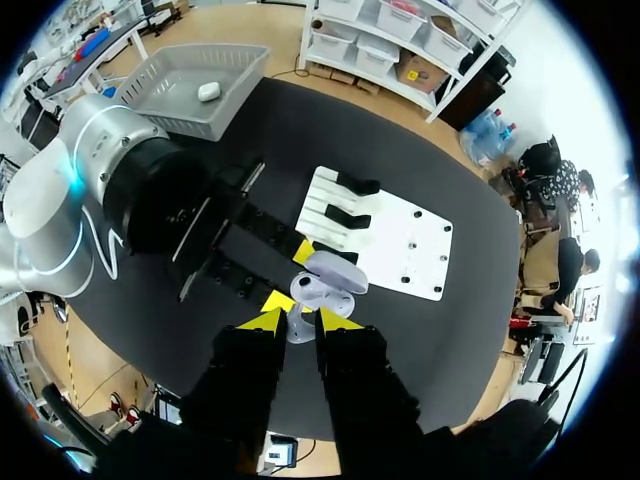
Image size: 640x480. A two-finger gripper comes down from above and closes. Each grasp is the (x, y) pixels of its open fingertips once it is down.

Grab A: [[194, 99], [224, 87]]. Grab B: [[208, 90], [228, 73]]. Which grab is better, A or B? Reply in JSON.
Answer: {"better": "A", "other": "finger_hits_object"}

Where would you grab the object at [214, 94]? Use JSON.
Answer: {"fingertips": [[195, 98], [225, 91]]}

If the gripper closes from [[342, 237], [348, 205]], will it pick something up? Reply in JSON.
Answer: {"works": true}

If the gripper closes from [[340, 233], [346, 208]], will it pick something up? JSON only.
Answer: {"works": true}

